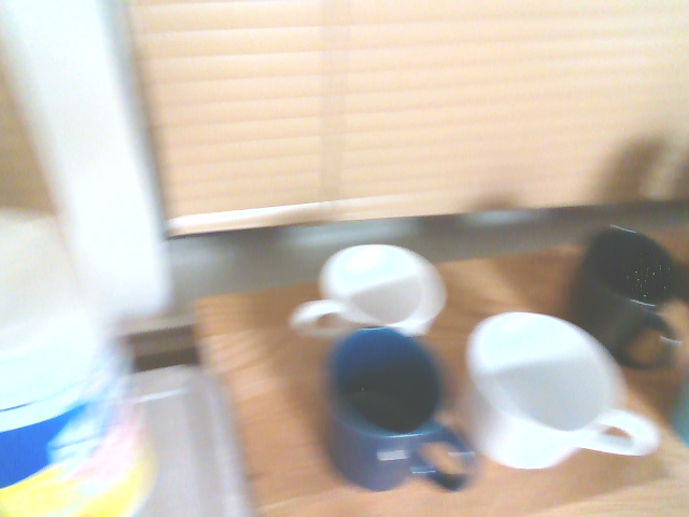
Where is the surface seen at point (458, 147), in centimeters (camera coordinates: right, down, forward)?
(10.4, -9.8, 60.5)

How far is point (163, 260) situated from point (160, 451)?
17.9 centimetres

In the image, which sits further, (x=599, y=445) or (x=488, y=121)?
(x=488, y=121)

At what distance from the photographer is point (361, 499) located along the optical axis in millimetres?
462

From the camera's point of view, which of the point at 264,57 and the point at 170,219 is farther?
the point at 170,219

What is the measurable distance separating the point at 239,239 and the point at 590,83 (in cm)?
38.0

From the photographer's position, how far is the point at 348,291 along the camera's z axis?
522 millimetres

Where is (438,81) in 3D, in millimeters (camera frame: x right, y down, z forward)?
(77, -143, 547)

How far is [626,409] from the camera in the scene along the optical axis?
0.54 metres

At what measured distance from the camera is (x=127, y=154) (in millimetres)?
494

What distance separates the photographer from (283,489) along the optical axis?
0.46 m

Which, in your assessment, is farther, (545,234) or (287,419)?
(545,234)

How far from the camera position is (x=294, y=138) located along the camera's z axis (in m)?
0.55

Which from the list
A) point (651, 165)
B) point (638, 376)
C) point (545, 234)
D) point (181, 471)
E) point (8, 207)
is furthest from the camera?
point (545, 234)

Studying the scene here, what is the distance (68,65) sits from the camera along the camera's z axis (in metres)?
0.43

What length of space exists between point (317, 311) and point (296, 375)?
0.08m

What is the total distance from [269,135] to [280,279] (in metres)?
0.19

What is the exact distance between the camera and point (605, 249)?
552 millimetres

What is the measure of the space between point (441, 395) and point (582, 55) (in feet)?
1.08

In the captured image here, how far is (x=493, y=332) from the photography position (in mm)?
490

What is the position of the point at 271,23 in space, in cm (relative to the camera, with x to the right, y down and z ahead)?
(-5.3, -16.5, 47.2)

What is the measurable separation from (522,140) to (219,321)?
32.8cm

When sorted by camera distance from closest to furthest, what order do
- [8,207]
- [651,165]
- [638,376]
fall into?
[8,207] → [638,376] → [651,165]
